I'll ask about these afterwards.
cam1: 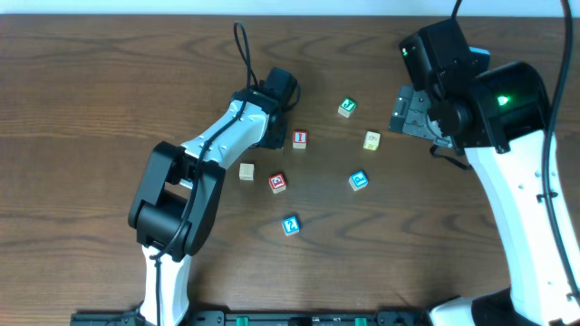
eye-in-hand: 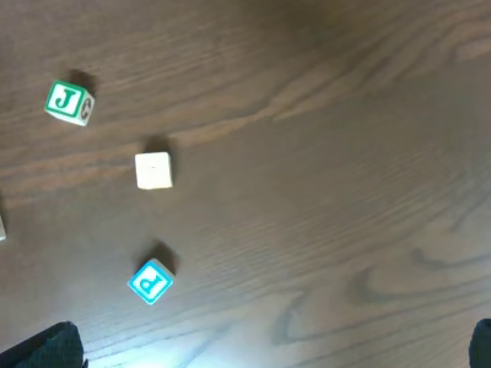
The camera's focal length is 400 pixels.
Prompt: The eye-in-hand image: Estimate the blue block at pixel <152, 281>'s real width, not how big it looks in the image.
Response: about 1.3 in

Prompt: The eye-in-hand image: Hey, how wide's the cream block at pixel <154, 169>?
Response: about 1.3 in

